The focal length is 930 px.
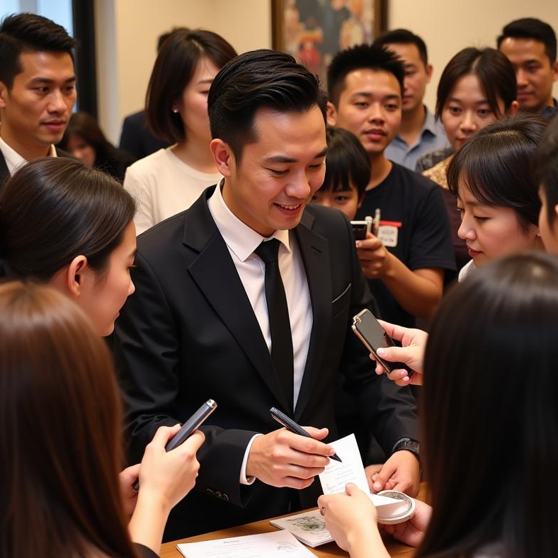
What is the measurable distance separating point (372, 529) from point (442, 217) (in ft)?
7.19

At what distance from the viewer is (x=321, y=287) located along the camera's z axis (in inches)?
96.0

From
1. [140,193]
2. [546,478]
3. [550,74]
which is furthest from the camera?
[550,74]

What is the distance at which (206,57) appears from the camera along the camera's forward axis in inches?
142

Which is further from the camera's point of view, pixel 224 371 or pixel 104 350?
pixel 224 371

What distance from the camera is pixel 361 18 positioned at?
6.81 meters

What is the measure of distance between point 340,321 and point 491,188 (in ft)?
1.73

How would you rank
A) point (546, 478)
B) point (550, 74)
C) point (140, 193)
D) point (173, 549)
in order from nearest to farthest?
1. point (546, 478)
2. point (173, 549)
3. point (140, 193)
4. point (550, 74)

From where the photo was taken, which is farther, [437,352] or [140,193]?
[140,193]

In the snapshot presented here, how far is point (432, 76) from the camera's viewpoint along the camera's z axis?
6.53m

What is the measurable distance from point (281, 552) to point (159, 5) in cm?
603

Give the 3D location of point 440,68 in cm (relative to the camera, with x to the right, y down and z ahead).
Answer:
(113, -146, 650)

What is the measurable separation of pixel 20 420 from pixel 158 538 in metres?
0.56

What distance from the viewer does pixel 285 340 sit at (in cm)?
233

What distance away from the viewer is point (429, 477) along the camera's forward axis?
1148mm

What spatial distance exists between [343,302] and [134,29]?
5186 millimetres

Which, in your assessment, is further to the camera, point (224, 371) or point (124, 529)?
point (224, 371)

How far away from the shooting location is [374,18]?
6.69 meters

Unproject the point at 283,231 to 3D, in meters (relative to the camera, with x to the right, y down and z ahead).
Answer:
(0.01, -0.12, 2.47)

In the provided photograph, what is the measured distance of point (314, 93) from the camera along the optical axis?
2.36 m

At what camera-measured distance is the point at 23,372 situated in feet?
3.58

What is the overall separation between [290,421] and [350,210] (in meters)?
1.58

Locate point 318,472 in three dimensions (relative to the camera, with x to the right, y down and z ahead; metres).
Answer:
(0.08, 0.41, 1.96)
